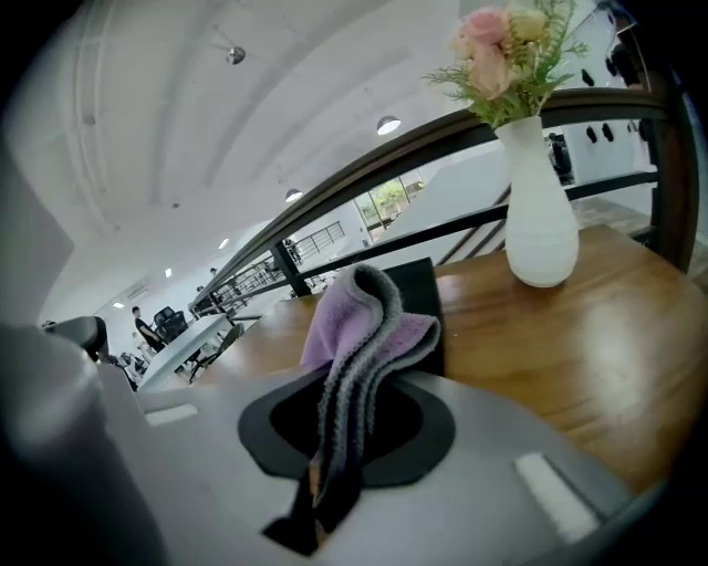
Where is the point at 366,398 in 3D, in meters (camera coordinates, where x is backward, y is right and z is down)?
(-0.074, 0.007, 0.059)

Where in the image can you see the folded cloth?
[356, 327]

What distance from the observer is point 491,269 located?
264 mm

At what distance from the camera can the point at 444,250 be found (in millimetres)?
1662

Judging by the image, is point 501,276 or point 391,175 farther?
point 391,175

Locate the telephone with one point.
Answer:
[420, 293]

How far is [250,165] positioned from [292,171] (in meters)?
1.43

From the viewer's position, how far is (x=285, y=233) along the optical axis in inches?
23.95

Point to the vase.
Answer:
[538, 210]

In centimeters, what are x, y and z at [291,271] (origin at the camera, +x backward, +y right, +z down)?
(-71.0, -27.3, -4.2)

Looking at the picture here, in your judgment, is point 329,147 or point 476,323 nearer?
point 476,323

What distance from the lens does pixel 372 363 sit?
0.08 meters

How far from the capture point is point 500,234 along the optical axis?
4.811ft

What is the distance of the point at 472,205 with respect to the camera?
4.852 ft

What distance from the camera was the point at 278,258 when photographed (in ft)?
2.28

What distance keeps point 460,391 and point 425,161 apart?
18.55 inches

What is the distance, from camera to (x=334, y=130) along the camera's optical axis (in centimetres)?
363.1

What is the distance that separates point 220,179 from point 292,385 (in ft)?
19.19

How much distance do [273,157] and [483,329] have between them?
222.31 inches

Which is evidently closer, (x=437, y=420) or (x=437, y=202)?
(x=437, y=420)
